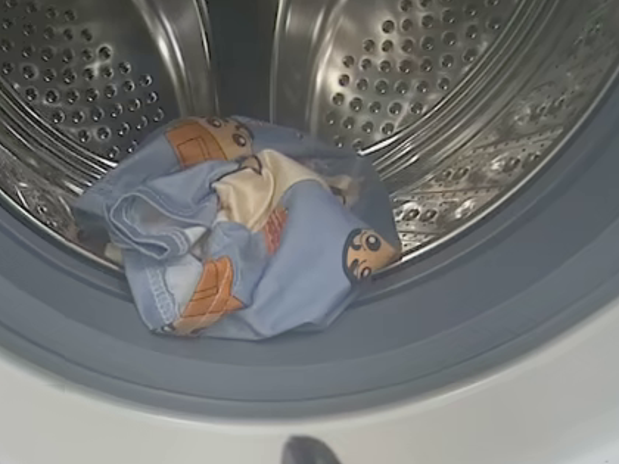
Q: depth from camera for pixel [24, 315]
(Unit: centimetres)
A: 24.8 centimeters.
Q: Estimate the distance from the camera to pixel [171, 442]. (Unit: centimetres)
A: 29.0 centimeters.
Q: What distance separates pixel [171, 442] from pixel [24, 315]? (Unit: centimetres)
A: 8.6 centimeters.
Q: distance pixel [202, 313] and pixel [245, 72]
(Unit: centimetres)
A: 25.7 centimeters.
